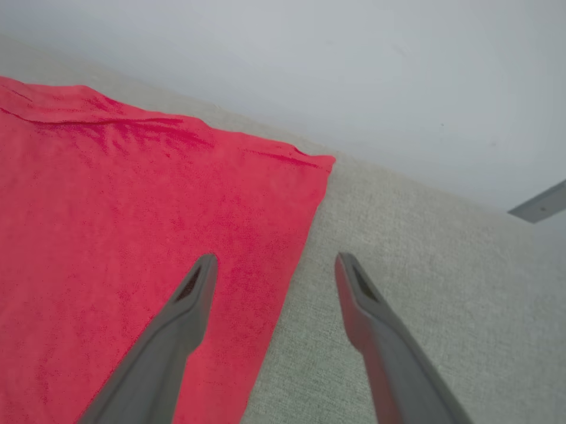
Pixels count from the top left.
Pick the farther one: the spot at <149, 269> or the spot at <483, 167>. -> The spot at <483, 167>
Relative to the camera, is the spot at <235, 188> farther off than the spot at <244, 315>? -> Yes
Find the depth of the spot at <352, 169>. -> 29.5 cm
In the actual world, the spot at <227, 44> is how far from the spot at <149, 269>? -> 28.7 cm
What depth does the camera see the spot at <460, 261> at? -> 26.1 cm
